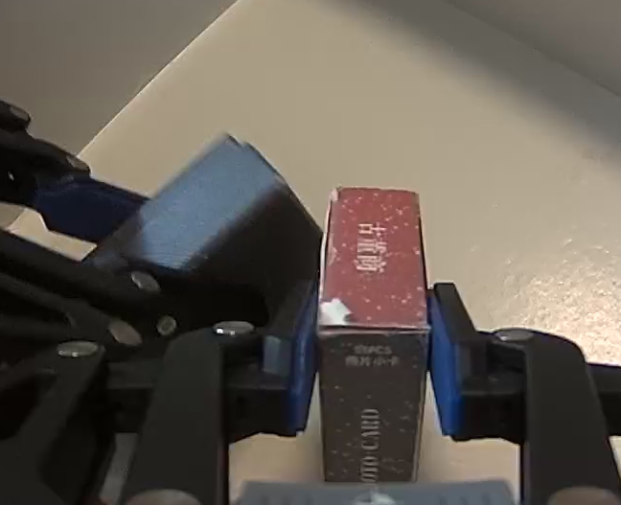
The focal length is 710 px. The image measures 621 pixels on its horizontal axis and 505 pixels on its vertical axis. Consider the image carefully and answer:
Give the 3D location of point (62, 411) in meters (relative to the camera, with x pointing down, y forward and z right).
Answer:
(0.019, 0.077, -0.028)

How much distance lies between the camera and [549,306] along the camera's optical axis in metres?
0.239

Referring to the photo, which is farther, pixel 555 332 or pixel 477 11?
pixel 477 11

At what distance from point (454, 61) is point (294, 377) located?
0.705ft

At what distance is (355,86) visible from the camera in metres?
0.289

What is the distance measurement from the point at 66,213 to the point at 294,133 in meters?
0.119

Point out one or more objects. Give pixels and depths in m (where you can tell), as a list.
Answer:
- card box (375,319): 0.116 m
- grey case (217,204)

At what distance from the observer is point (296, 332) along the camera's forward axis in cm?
10.9

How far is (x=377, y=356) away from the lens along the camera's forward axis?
11.8cm

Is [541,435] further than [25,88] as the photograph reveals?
No

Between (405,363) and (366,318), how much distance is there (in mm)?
11

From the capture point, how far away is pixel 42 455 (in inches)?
2.70

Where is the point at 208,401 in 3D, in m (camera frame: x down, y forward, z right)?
(0.017, 0.081, -0.012)

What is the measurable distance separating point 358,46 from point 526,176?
93 mm

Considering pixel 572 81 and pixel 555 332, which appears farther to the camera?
pixel 572 81

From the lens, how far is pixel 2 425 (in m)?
0.080

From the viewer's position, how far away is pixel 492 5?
0.269 metres

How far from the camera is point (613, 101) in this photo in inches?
10.12
